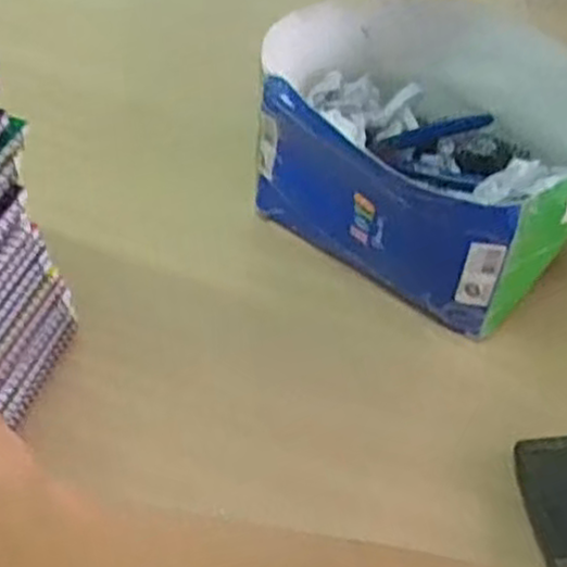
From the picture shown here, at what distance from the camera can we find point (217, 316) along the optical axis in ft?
2.172

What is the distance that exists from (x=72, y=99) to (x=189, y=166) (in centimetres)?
13.8

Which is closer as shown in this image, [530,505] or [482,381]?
[530,505]

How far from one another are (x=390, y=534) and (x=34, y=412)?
0.264 meters

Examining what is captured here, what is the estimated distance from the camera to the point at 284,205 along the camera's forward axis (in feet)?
2.222

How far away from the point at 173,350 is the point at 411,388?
185 millimetres

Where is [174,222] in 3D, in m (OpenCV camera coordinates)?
(-0.094, -0.053, 0.721)

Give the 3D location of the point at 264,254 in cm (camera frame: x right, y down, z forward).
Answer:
(-1.6, -2.4, 70.0)

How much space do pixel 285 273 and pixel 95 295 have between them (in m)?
0.155

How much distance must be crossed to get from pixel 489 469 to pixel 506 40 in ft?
1.101

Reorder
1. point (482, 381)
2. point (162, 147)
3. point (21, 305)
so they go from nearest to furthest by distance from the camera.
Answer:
point (21, 305)
point (482, 381)
point (162, 147)

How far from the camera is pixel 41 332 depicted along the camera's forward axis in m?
0.573

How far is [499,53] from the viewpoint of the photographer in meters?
0.679

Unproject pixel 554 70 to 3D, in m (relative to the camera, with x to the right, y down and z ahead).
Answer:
(0.208, -0.163, 0.651)

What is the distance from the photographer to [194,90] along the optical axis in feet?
2.700

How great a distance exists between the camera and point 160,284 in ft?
2.229

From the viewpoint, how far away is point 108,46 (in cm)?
86.1

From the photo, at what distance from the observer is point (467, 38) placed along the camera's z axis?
689 millimetres

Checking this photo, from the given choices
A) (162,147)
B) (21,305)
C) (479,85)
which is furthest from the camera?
(162,147)

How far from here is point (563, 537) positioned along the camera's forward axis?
0.549 meters

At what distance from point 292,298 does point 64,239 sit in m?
0.198

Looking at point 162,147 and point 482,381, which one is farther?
point 162,147

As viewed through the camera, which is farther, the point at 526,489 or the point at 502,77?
the point at 502,77
